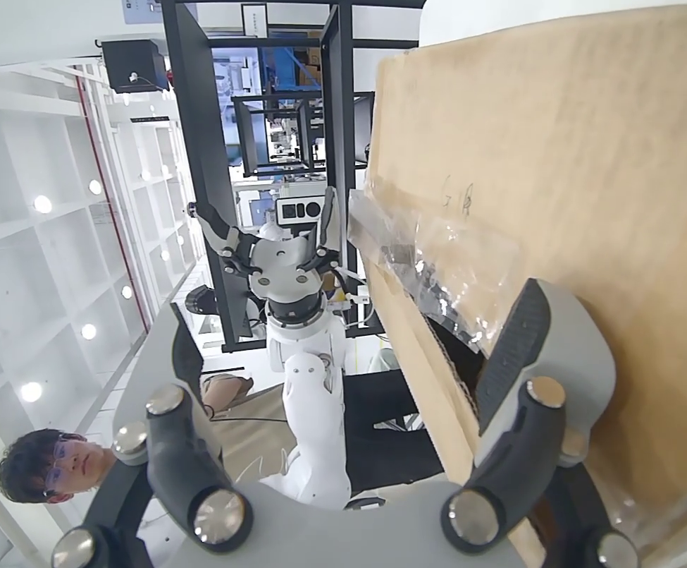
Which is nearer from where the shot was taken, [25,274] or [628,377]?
[628,377]

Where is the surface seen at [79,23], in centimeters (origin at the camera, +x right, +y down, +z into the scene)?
(-227.1, -220.3, 271.6)

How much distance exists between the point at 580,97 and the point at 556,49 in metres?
0.018

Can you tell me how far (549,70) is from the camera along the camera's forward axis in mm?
89

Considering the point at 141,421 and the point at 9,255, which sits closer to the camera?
the point at 141,421

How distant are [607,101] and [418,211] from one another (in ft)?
0.426

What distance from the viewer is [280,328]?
408 millimetres

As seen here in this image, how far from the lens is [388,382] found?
0.998 meters

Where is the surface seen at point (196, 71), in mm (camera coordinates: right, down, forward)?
(-321, -456, 716)

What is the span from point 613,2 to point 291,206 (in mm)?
347

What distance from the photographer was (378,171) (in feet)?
0.921

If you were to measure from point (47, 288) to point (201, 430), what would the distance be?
4889 mm

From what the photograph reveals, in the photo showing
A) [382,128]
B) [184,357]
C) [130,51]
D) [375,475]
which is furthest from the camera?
[130,51]

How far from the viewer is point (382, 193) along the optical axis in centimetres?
26.9

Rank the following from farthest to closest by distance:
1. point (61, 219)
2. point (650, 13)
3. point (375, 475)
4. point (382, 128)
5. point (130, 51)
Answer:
point (61, 219), point (130, 51), point (375, 475), point (382, 128), point (650, 13)

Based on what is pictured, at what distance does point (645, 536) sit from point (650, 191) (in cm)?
7.6

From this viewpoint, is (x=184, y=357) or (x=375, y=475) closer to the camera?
(x=184, y=357)

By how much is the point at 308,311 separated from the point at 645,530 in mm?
345

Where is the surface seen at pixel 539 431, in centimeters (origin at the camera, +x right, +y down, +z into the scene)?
(3.8, 2.9, 6.5)

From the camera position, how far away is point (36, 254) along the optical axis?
3671mm

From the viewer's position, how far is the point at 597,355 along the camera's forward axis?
73mm

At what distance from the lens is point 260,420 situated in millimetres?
866

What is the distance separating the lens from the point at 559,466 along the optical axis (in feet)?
0.241
